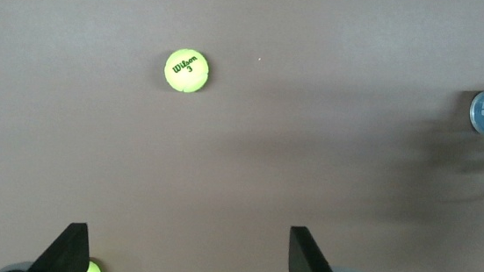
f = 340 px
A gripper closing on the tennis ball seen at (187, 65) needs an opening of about 6.8 centimetres.
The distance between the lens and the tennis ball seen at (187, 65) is 51.5 centimetres.
